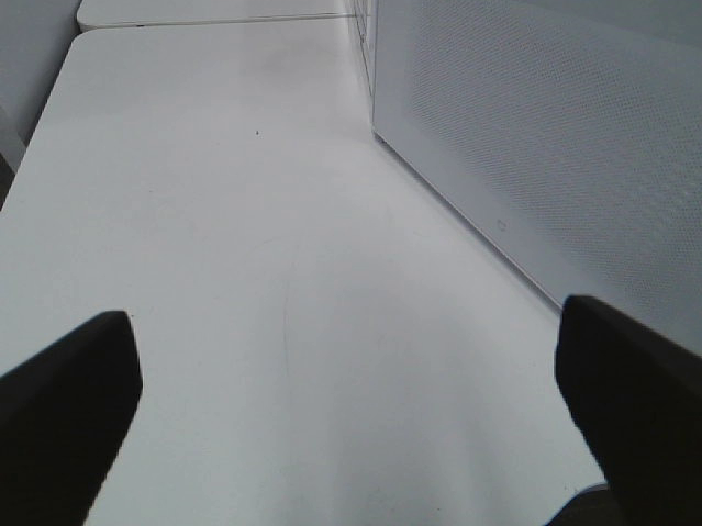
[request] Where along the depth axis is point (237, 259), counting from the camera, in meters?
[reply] 0.442 m
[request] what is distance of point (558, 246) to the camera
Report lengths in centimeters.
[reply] 36.8 cm
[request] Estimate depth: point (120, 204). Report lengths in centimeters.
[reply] 48.1 cm
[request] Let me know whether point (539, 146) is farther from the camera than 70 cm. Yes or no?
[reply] No
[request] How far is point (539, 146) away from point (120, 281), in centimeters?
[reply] 32.5 cm
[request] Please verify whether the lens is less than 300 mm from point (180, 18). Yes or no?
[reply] No
